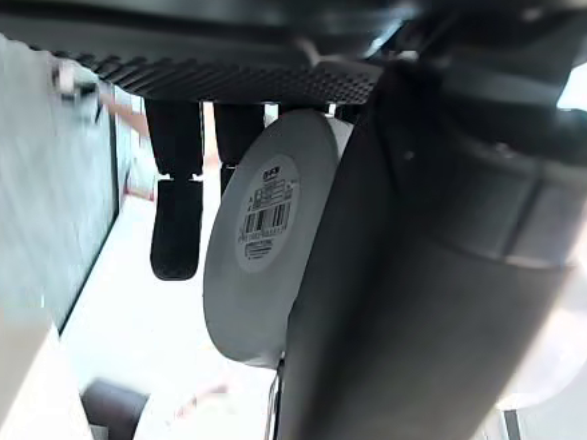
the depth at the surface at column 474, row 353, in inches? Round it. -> The camera is 2 in from the surface at column 474, row 353.
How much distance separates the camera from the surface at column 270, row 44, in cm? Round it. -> Looks like 5 cm.
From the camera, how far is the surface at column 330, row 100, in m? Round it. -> The camera is 0.10 m from the surface at column 330, row 100.
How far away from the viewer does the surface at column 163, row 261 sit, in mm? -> That's 152 mm.
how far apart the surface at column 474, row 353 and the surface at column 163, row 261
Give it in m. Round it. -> approx 0.12 m
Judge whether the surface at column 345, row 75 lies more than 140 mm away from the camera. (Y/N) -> N
